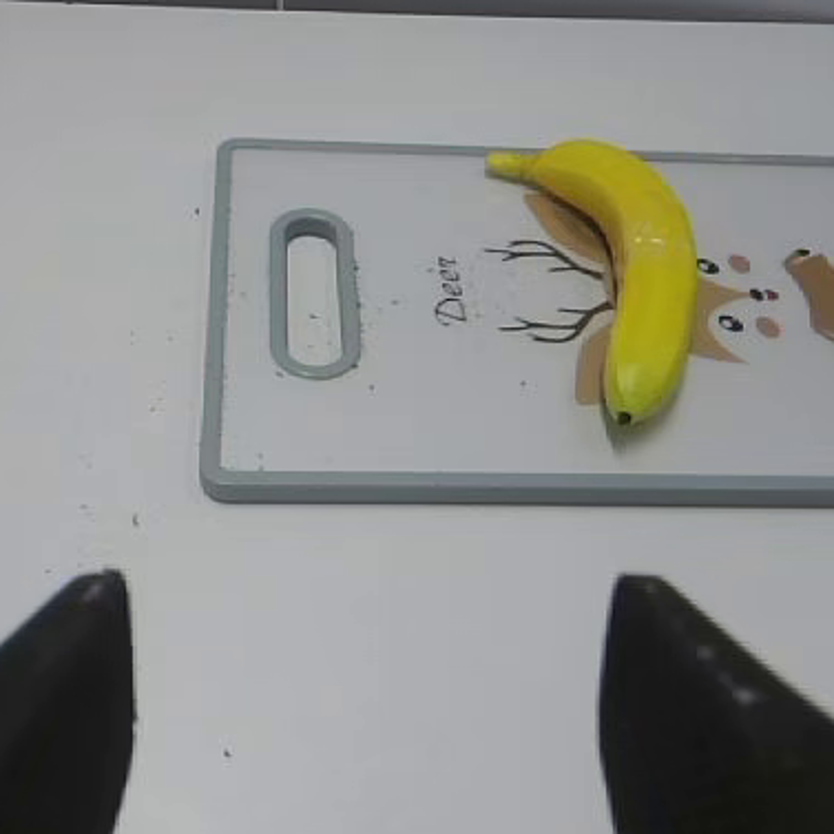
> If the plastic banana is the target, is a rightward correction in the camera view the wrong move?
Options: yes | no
no
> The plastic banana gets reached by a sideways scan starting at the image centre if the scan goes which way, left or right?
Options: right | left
right
